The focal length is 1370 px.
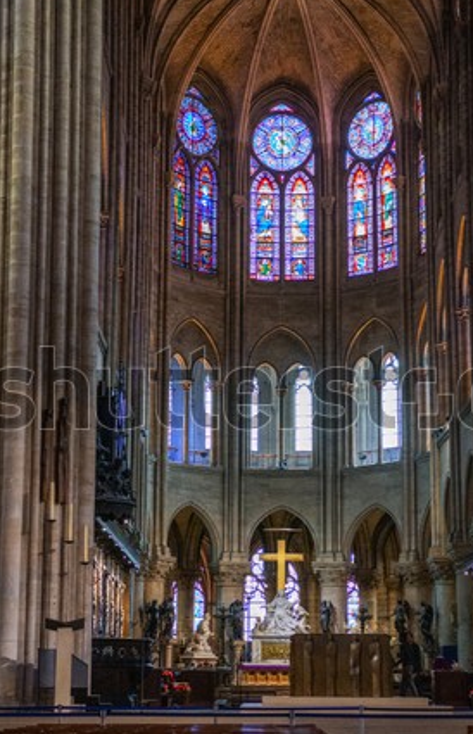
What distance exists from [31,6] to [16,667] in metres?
11.0

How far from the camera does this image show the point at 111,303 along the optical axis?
34.4 metres

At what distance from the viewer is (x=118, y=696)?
2642cm

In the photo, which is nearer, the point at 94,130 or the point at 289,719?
the point at 289,719

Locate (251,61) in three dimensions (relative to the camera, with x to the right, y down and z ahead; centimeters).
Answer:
(57, -1167, 5258)

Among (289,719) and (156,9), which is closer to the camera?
(289,719)

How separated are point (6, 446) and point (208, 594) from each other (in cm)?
3103

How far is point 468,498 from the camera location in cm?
3986

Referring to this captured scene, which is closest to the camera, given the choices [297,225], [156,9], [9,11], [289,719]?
[289,719]

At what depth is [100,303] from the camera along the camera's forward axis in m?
33.5

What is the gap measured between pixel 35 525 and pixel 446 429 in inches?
928

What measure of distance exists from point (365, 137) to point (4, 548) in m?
35.4

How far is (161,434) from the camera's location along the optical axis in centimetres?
4789

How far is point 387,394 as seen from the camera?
5079cm

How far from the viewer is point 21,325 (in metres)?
22.0

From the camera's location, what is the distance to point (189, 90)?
2076 inches

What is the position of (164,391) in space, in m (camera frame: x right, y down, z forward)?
(-2.50, 0.85, 47.80)

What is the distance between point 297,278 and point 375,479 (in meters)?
8.57

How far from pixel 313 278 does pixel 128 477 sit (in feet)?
80.7

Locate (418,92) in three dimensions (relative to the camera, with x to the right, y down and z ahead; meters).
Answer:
(6.41, -9.66, 48.23)

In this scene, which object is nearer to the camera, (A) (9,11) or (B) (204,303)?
(A) (9,11)

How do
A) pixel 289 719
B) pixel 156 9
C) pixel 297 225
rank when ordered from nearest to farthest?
pixel 289 719, pixel 156 9, pixel 297 225

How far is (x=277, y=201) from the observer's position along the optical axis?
53.8m
